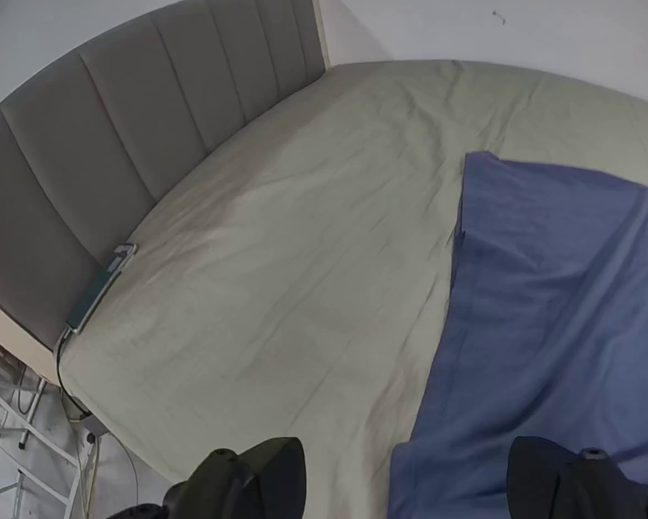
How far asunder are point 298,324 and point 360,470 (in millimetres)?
136

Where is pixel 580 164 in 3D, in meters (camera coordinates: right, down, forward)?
(0.365, -0.163, 0.345)

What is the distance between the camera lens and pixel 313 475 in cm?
18.1

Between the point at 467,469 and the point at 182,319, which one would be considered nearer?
the point at 467,469

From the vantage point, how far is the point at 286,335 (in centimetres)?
27.0

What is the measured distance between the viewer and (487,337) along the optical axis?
0.216 metres

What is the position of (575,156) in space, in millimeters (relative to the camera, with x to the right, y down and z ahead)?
(368, -179, 360)

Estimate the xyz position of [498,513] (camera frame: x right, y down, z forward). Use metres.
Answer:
(0.099, 0.156, 0.125)

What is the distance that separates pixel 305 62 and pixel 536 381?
1.026m

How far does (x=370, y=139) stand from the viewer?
0.489 meters

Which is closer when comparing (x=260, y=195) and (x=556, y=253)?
(x=556, y=253)

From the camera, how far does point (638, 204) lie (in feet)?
0.877

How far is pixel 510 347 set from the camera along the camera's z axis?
0.204m

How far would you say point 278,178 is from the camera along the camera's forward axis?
47.3cm

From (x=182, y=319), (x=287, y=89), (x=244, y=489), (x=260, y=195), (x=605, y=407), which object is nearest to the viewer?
(x=244, y=489)

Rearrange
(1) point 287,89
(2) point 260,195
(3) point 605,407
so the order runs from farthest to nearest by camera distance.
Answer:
(1) point 287,89, (2) point 260,195, (3) point 605,407

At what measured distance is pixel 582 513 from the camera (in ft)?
0.120

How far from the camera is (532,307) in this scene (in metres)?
0.222

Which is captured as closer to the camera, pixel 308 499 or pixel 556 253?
pixel 308 499

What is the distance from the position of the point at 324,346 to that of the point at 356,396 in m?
0.053

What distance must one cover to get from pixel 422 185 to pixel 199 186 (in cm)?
39.3

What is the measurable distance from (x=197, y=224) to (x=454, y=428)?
42.3 centimetres

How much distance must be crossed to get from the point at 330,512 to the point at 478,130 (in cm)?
54.1
